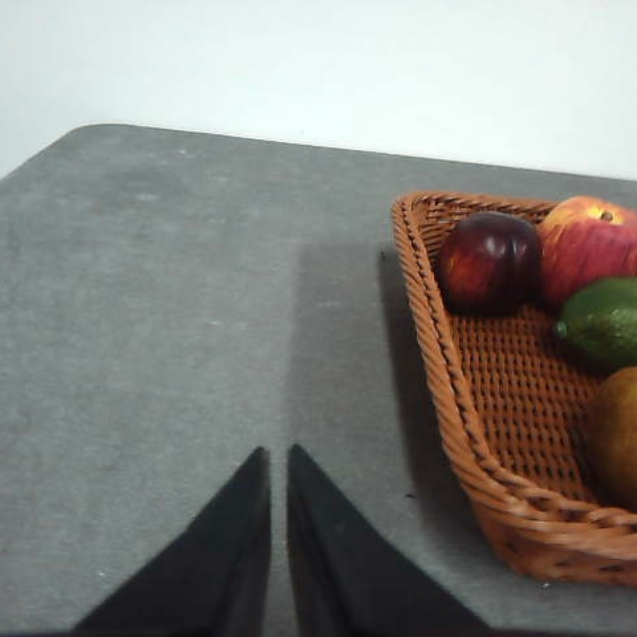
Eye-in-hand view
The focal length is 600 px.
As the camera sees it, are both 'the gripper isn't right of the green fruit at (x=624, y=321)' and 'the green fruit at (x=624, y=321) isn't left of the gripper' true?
Yes
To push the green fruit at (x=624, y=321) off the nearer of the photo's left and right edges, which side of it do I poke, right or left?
Left
